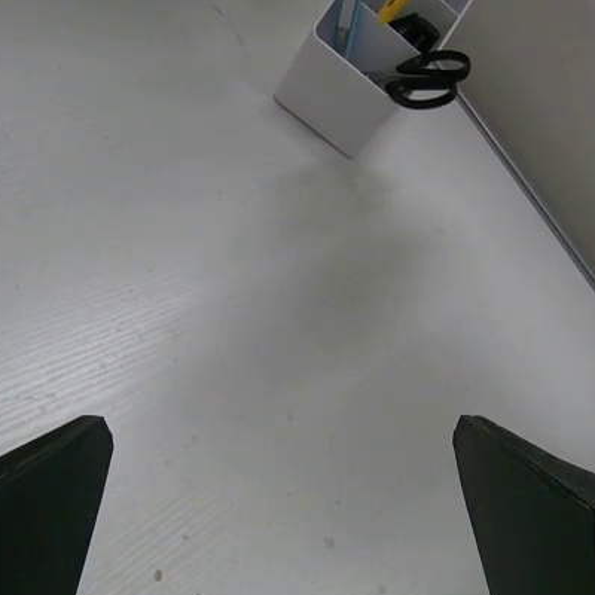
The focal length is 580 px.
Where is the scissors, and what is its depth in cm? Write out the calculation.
Pixel: (420, 73)
Endpoints: (390, 96), (470, 65)
Size in pixels = √((470 − 390)² + (96 − 65)²) = 86 px
Actual size ≈ 6.6 cm
Depth = focal length × actual size ÷ size in pixels = 580 × 6.6 ÷ 86 = 44.5 cm
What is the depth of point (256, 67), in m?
0.514
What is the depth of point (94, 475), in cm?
14.1
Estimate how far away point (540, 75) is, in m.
0.661
